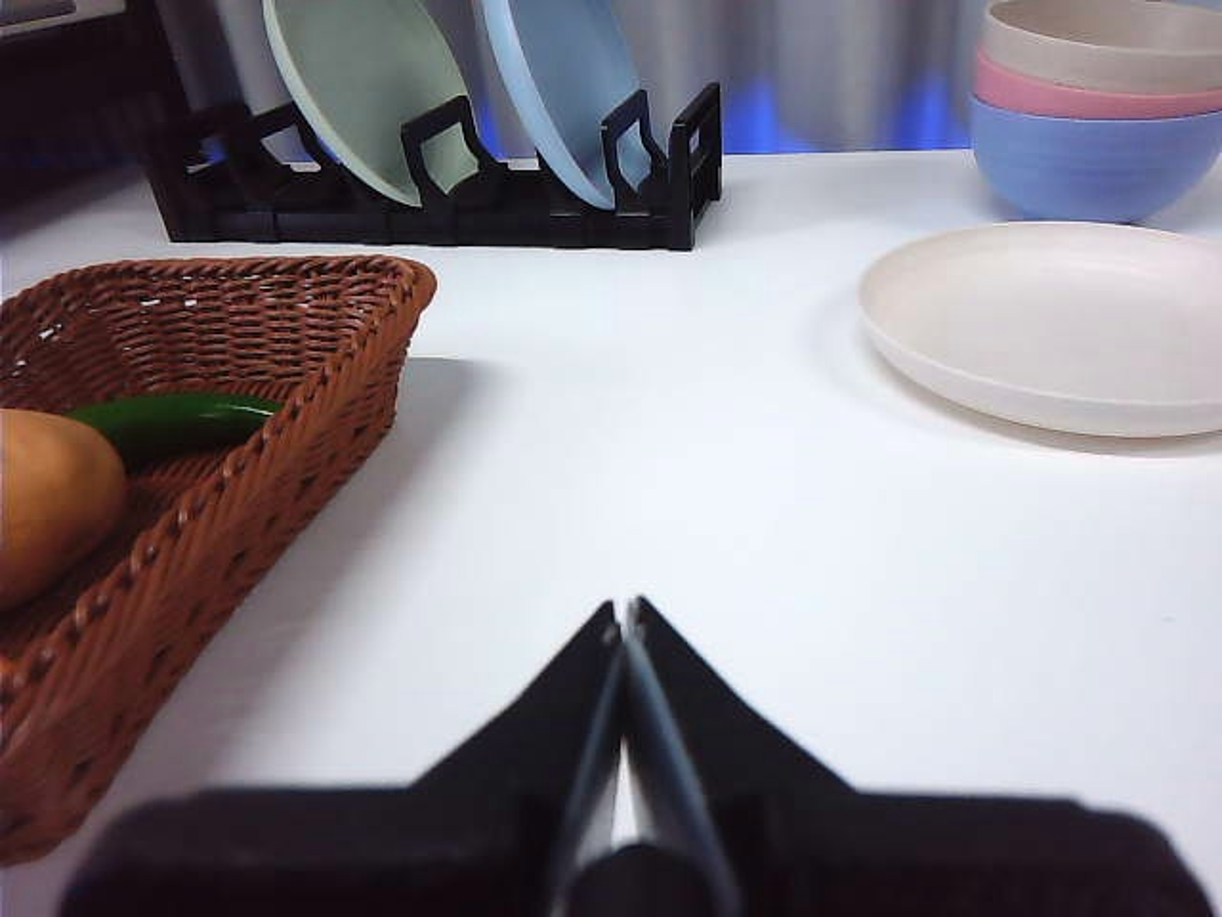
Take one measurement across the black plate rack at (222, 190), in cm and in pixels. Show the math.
Real size ≈ 40.4 cm
Edge pixels: (154, 188), (721, 166)
Apparent size = √((721 - 154)² + (188 - 166)²) = 567 px
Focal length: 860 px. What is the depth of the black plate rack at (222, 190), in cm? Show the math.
Depth = focal length · real size / apparent size = 860 · 40.4 / 567 = 61.3 cm
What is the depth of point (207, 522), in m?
0.236
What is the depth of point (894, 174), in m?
0.659
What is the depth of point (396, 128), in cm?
61.2
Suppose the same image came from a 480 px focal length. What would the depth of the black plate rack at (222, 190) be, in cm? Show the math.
Depth = focal length · real size / apparent size = 480 · 40.4 / 567 = 34.2 cm
